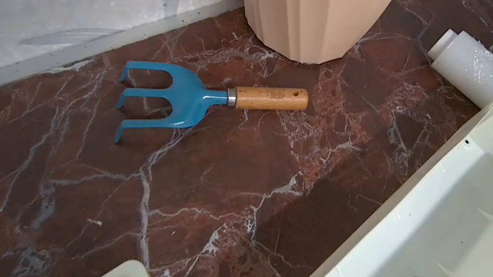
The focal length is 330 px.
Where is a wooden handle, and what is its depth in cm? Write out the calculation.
Location: (253, 98)
Opposite edges: (236, 97), (308, 99)
Size in pixels = sqrt((308 - 236)**2 + (99 - 97)**2) = 72 px
True size ~ 7.7 cm
Depth = focal length * true size / size in pixels = 330 * 7.7 / 72 = 35.3 cm
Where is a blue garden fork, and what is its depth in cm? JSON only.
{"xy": [187, 94], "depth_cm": 32.7}
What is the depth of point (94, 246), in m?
0.264
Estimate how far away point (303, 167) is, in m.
0.337
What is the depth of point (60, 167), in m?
0.288
